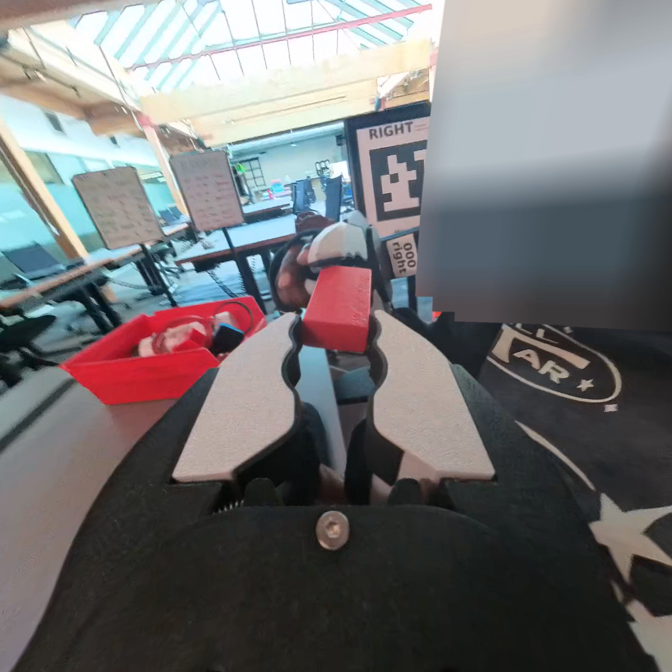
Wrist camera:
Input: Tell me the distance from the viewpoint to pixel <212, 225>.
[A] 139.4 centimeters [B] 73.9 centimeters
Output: [A] 139.4 centimeters
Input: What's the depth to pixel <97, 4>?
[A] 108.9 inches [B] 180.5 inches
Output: [A] 108.9 inches
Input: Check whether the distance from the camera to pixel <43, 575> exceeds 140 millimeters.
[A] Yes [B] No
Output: [A] Yes
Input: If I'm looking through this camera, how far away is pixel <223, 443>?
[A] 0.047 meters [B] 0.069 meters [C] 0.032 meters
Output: [B] 0.069 meters
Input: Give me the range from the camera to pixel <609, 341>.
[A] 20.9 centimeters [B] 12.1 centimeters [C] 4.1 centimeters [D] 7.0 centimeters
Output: [A] 20.9 centimeters
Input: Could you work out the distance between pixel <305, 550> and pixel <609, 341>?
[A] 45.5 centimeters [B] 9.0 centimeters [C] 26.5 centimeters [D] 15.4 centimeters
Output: [C] 26.5 centimeters
